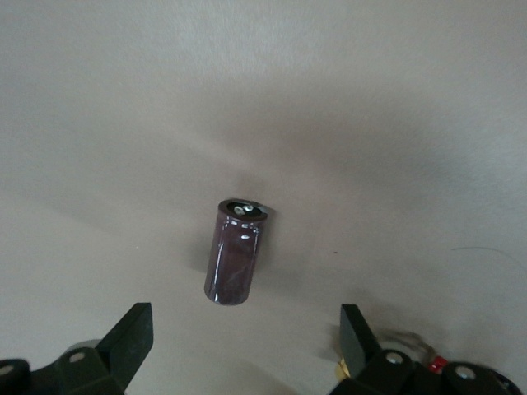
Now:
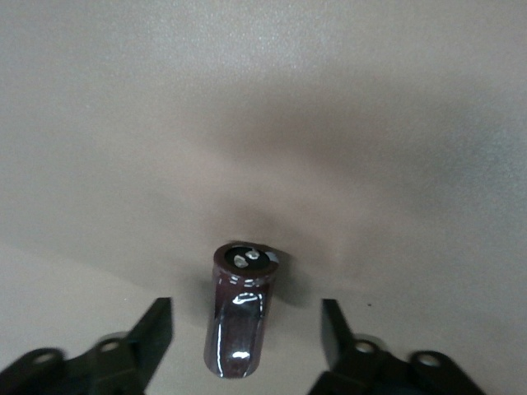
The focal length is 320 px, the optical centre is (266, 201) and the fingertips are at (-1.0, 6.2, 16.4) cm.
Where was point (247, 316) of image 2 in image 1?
[242, 253]
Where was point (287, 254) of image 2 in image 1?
[274, 210]
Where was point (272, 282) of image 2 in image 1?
[263, 228]
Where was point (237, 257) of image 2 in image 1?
[236, 208]
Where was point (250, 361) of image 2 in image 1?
[243, 291]
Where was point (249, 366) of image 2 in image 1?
[241, 295]
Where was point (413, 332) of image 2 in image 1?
[367, 275]
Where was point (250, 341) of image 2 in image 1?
[244, 274]
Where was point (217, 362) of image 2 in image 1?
[216, 291]
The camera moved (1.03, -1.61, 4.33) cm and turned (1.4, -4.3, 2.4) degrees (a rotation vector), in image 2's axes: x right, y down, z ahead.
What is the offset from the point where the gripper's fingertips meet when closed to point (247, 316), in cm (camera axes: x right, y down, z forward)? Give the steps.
Match in image 1: (242, 253)
Lens distortion: small
Corrected for the turn = (242, 253) rotated by (-1.4, 4.3, -2.4) degrees = (268, 261)
Disparity in y = 261 - 316 = -55 px
Pixels from centre = 261 - 201 = 60 px
Depth = (focal length * move down - pixels from centre * move ahead) / disparity = (320 * (-1.61) - 60 * 4.33) / (-55) = (-515.2 - 259.8) / (-55) = -775 / (-55) = 14.1 cm
Right of the camera = (x - centre x) * depth / focal length = (247 - 266) * 14.1 / 320 = -0.8 cm
Down from the camera = (y - centre y) * depth / focal length = (316 - 201) * 14.1 / 320 = 5.1 cm
Offset = (right, down, depth) - fingertips = (-0.8, 5.1, 14.1) - (-1.0, 6.2, 16.4) = (0.2, -1.1, -2.3) cm
Would closing now pinch that exact spot? maybe
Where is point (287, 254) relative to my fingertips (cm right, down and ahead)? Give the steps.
Match in image 1: (274, 210)
Lens distortion: small
Corrected for the turn = (274, 210) rotated by (-1.4, 4.3, -2.4) degrees = (299, 217)
Disparity in y = 217 - 254 = -37 px
Pixels from centre = 217 - 201 = 16 px
Depth = (focal length * move down - pixels from centre * move ahead) / disparity = (320 * (-1.61) - 16 * 4.33) / (-37) = (-515.2 - 69.28) / (-37) = -584.48 / (-37) = 15.8 cm
Right of the camera = (x - centre x) * depth / focal length = (287 - 266) * 15.8 / 320 = 1.0 cm
Down from the camera = (y - centre y) * depth / focal length = (254 - 201) * 15.8 / 320 = 2.6 cm
Offset = (right, down, depth) - fingertips = (1.0, 2.6, 15.8) - (-1.0, 6.2, 16.4) = (2.0, -3.6, -0.6) cm
Would closing now pinch that exact spot? no
